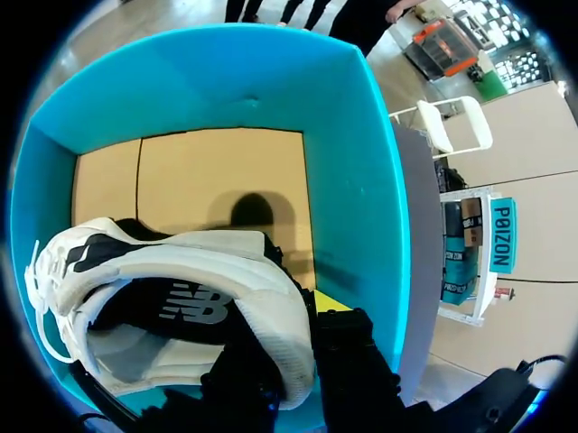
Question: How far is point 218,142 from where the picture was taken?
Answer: It's 0.192 metres away.

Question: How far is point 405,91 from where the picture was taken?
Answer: It's 1.539 metres away.

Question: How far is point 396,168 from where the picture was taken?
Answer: It's 0.102 metres away.

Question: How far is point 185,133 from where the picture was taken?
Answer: It's 0.178 metres away.

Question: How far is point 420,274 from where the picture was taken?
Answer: It's 0.307 metres away.

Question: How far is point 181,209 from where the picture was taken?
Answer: It's 0.179 metres away.

